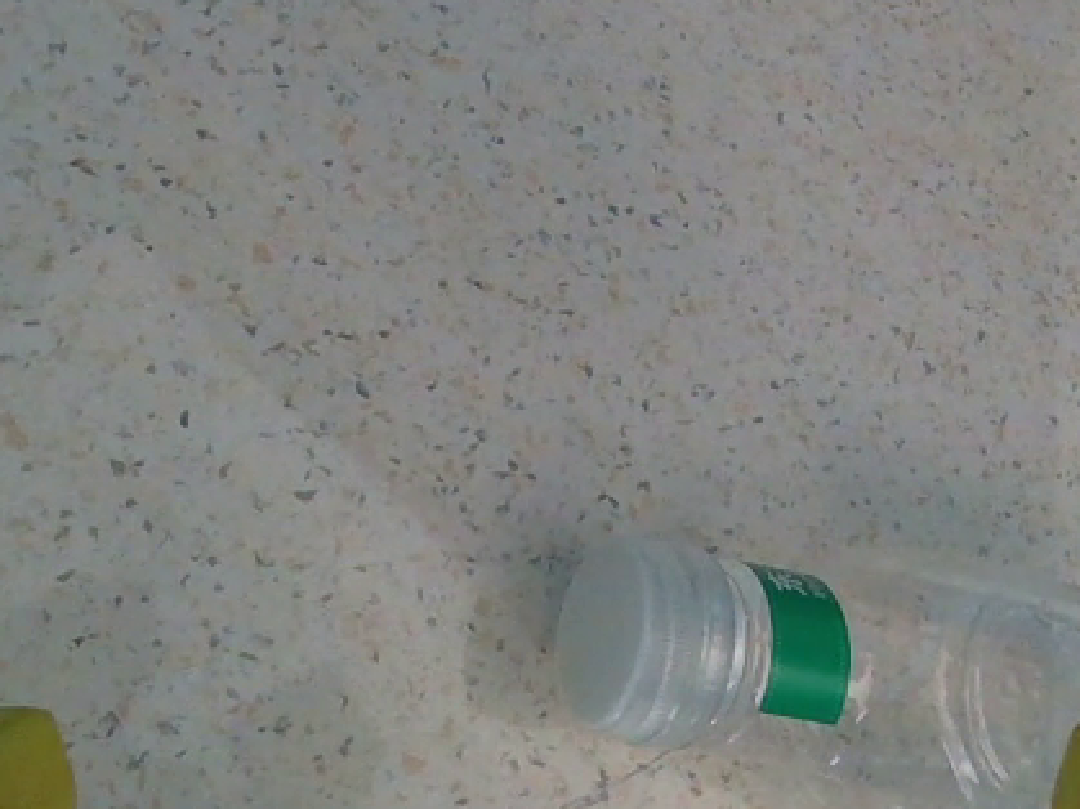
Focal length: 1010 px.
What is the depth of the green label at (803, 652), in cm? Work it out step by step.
Actual size ≈ 2.9 cm
Edges: (798, 572), (808, 718)
Size in pixels = √((808 - 798)² + (718 - 572)²) = 146 px
Depth = focal length · actual size / size in pixels = 1010 · 2.9 / 146 = 20.1 cm
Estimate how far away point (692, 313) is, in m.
0.259
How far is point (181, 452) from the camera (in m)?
0.200
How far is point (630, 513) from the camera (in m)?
0.239
